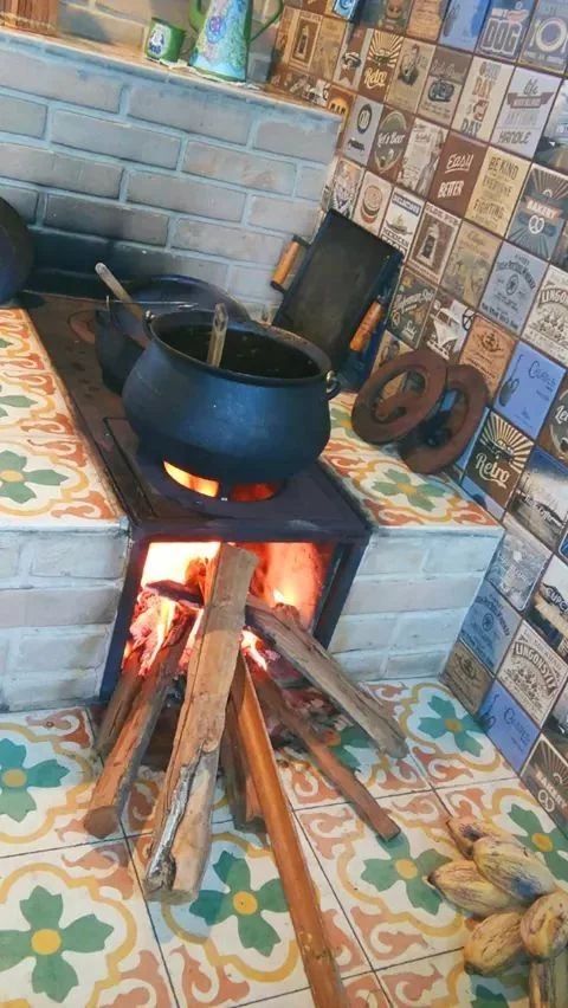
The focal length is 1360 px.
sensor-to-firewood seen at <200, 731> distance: 5.8 ft.
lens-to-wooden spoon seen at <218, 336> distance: 6.0 ft.
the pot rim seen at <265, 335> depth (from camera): 6.5 ft.
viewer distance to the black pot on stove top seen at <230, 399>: 5.9 ft.
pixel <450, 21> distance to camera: 7.0 ft.
